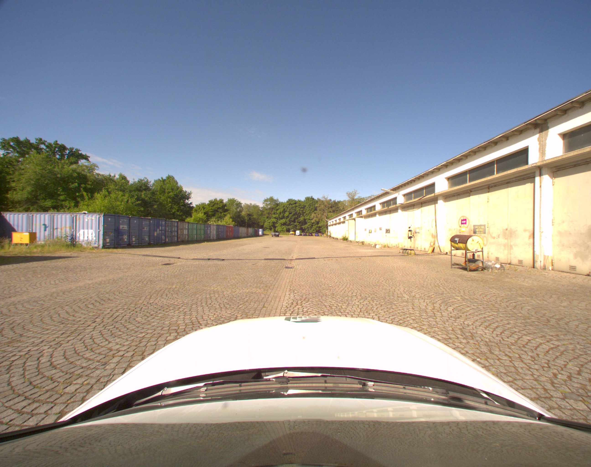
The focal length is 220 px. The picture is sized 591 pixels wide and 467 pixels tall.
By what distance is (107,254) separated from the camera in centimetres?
1346

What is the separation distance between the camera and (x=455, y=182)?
525 inches

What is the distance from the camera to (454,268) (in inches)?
342

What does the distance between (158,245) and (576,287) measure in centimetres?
2633

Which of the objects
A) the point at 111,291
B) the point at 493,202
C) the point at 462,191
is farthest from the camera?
the point at 462,191

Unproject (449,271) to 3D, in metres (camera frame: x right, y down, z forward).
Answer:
(5.61, 1.44, 8.27)

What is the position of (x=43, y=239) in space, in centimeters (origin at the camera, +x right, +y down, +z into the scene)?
(-1830, 51, 1580)

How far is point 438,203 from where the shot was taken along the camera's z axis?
14508 millimetres

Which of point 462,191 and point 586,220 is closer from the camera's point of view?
point 586,220

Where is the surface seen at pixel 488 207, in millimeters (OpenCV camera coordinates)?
(9179, -1203, 10744)

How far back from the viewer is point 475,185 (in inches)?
447

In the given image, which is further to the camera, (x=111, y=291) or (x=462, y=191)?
(x=462, y=191)

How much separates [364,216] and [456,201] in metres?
18.8

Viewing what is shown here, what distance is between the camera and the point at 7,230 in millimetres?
15782

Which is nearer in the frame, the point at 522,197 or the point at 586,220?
the point at 586,220

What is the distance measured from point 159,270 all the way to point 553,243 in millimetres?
14945

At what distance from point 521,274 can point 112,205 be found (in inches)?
1341

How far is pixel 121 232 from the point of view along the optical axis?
17.6 metres

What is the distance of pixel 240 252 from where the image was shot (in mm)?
16157

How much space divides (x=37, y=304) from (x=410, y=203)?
20358 millimetres

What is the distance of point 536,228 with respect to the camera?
8.42 meters

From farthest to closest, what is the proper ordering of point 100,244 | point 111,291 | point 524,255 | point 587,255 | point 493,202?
1. point 100,244
2. point 493,202
3. point 524,255
4. point 587,255
5. point 111,291

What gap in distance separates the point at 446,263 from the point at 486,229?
2917 mm
